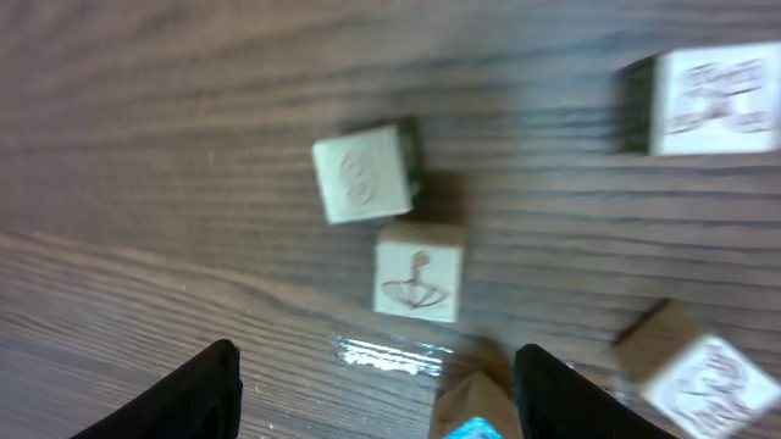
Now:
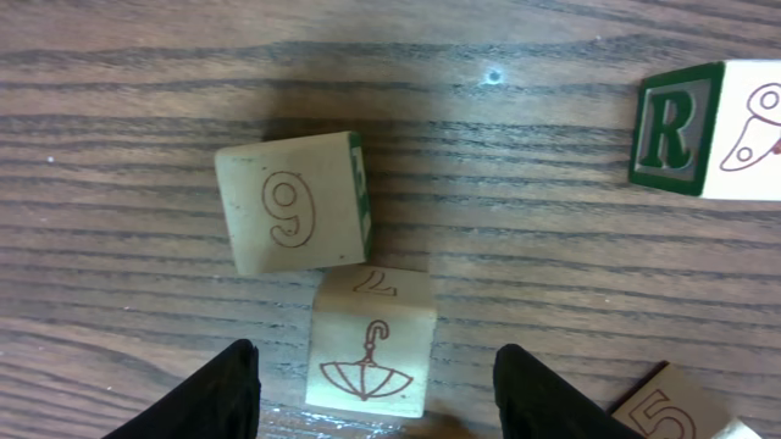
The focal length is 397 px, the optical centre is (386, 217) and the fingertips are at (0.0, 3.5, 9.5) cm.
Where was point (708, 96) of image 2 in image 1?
[650, 80]
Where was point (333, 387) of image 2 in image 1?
[392, 299]
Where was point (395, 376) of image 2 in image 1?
[434, 292]
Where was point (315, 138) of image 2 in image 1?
[373, 132]
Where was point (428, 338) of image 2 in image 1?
[458, 266]
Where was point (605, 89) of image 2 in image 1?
[598, 76]
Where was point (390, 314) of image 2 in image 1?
[431, 247]
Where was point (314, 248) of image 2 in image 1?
[375, 205]
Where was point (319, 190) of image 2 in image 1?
[377, 167]
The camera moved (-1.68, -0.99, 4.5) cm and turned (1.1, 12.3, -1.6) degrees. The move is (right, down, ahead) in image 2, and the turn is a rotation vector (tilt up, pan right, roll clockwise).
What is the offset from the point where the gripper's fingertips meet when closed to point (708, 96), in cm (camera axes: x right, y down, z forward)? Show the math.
Same point in image 1: (650, 80)
Lens distortion: small
With the camera's turn undone = (650, 80) rotated by (-1.1, -12.3, 1.6) degrees = (543, 108)
Shift in x = 543 - 708 = -165 px
Pixels from centre = 543 - 386 = 157 px
Depth = (focal length * move right - pixels from centre * move ahead) / shift = (397 * (-1.68) - 157 * 4.5) / (-165) = (-666.96 - 706.5) / (-165) = -1373.46 / (-165) = 8.3 cm
Right of the camera = (x - centre x) * depth / focal length = (708 - 386) * 8.3 / 397 = 6.7 cm
Down from the camera = (y - centre y) * depth / focal length = (96 - 217) * 8.3 / 397 = -2.5 cm
Offset = (right, down, depth) - fingertips = (6.7, -2.5, 8.3) - (0.0, 3.5, 9.5) = (6.7, -6.0, -1.2) cm
Would closing now pinch that exact spot? no
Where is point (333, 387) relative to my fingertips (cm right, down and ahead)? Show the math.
Same point in image 1: (392, 299)
Lens distortion: small
With the camera's turn undone = (392, 299) rotated by (-1.1, -12.3, 1.6) degrees = (303, 308)
Shift in y = 308 - 387 = -79 px
Pixels from centre = 308 - 217 = 91 px
Depth = (focal length * move down - pixels from centre * move ahead) / shift = (397 * (-0.99) - 91 * 4.5) / (-79) = (-393.03 - 409.5) / (-79) = -802.53 / (-79) = 10.2 cm
Right of the camera = (x - centre x) * depth / focal length = (333 - 386) * 10.2 / 397 = -1.4 cm
Down from the camera = (y - centre y) * depth / focal length = (387 - 217) * 10.2 / 397 = 4.4 cm
Offset = (right, down, depth) - fingertips = (-1.4, 4.4, 10.2) - (0.0, 3.5, 9.5) = (-1.4, 0.9, 0.7) cm
Would closing now pinch that exact spot? maybe
